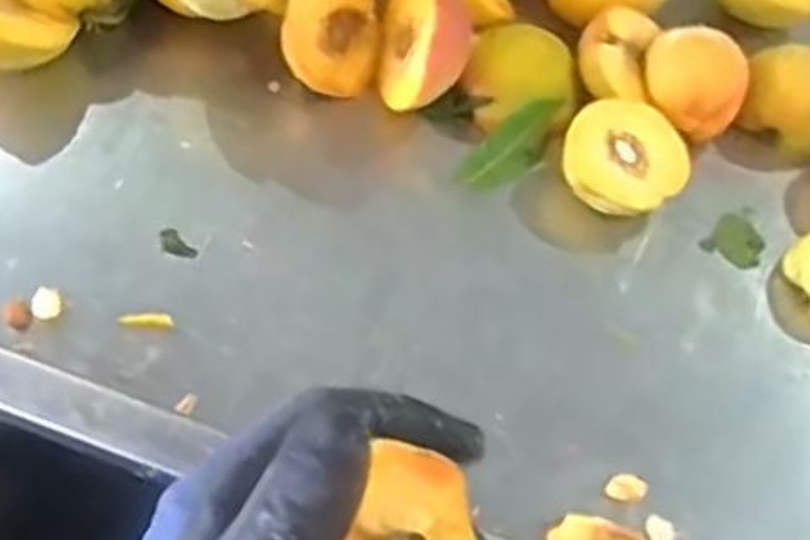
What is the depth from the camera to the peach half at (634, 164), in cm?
49.1
